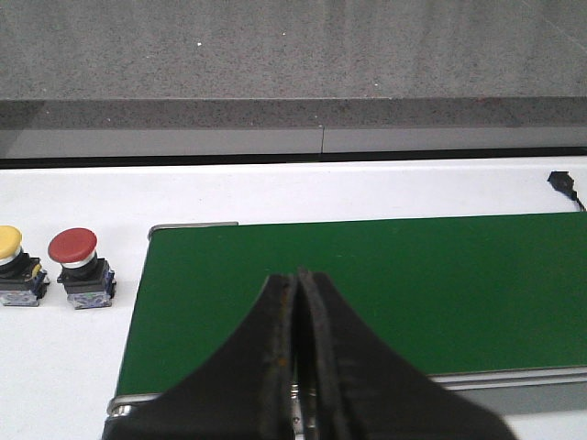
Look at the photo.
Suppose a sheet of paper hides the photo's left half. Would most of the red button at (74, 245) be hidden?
yes
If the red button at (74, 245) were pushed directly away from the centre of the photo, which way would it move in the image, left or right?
left
